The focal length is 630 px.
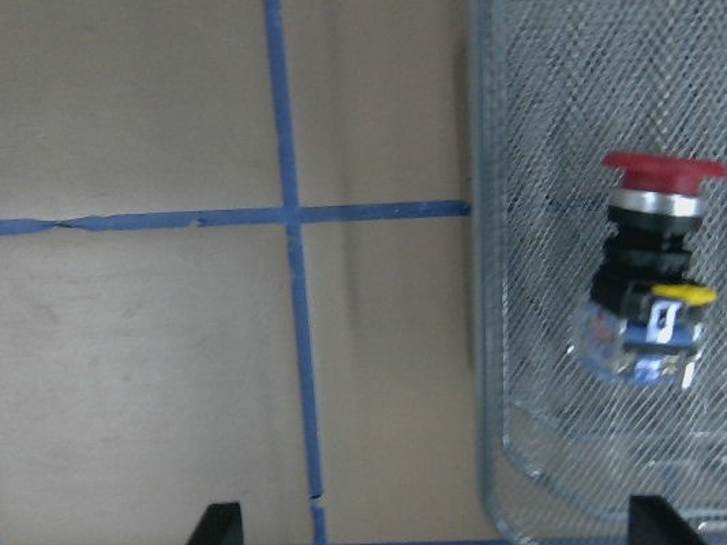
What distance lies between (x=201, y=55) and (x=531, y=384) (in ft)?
0.935

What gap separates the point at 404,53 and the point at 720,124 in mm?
182

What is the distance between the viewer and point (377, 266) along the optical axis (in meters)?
0.397

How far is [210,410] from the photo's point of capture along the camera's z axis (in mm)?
427

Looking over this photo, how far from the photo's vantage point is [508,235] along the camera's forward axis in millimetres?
383

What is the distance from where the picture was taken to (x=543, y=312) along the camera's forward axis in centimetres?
38.7

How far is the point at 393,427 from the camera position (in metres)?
0.421

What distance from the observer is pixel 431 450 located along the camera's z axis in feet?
1.388

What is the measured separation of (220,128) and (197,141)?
16mm

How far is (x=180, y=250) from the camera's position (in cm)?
40.3

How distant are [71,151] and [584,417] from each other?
362 millimetres

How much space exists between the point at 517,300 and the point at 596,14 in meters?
0.168

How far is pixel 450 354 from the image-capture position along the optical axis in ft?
1.337

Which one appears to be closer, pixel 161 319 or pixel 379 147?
pixel 379 147

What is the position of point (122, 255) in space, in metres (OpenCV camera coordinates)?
(-0.152, -0.011, 0.406)

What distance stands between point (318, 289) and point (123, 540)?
0.772ft

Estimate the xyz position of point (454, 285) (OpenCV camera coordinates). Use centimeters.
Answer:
(5.7, 0.8, 39.7)

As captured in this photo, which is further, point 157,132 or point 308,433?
point 308,433

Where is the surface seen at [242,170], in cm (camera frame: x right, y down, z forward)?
(-7.4, -6.2, 38.9)

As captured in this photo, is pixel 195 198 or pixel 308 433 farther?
pixel 308 433

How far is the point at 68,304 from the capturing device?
416 mm

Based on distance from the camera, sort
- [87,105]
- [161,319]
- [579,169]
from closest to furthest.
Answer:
[579,169]
[87,105]
[161,319]

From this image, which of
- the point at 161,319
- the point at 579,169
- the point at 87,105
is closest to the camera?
the point at 579,169
